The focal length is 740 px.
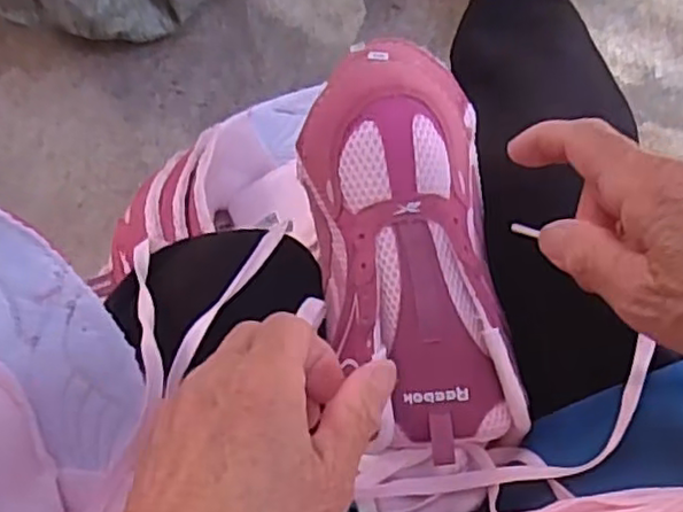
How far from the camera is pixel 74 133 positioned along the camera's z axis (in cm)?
78.6

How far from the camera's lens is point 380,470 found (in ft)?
1.162

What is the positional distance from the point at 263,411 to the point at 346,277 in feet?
0.422

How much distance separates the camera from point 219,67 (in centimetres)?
78.4

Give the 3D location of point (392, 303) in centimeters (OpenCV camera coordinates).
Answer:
(2.4, 2.2, 34.5)

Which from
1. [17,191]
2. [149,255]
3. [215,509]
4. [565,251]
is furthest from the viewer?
[17,191]

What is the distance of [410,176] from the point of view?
0.349 metres

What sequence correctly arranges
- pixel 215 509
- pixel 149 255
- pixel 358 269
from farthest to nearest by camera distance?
pixel 149 255, pixel 358 269, pixel 215 509

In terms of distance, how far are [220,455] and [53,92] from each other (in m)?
0.657

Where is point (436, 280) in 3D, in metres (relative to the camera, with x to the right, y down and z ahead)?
(0.044, 0.011, 0.342)

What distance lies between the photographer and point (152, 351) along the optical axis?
34.9 centimetres

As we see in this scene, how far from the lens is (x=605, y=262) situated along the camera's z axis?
0.274 meters

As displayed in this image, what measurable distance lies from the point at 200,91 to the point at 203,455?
23.34 inches

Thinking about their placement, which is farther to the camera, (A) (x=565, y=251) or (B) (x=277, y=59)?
(B) (x=277, y=59)

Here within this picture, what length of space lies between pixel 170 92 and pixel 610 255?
0.609 meters

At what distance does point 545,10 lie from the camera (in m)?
0.581

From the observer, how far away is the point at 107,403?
34.4cm

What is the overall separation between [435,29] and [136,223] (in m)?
0.398

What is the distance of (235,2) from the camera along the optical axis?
0.801 metres

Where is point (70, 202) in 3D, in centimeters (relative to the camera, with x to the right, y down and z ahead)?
(-27.5, -5.4, 76.7)

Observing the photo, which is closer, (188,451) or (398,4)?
(188,451)

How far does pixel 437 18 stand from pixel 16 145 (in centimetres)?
45.7

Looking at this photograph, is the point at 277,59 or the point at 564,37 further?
the point at 277,59
